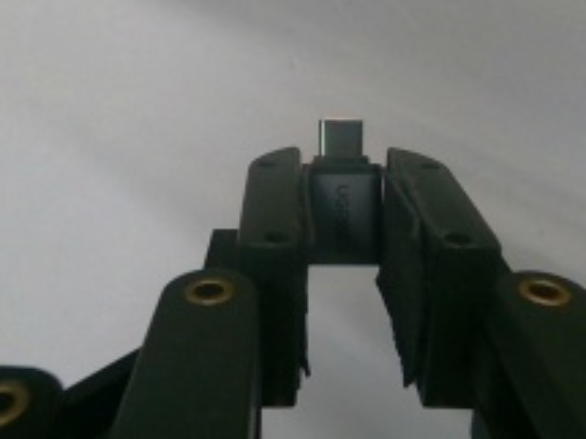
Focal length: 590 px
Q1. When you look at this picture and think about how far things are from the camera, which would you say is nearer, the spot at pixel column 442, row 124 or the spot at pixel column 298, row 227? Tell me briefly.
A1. Should be the spot at pixel column 298, row 227.

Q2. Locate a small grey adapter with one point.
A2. column 344, row 205

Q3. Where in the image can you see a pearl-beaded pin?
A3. There isn't a pearl-beaded pin in this view.

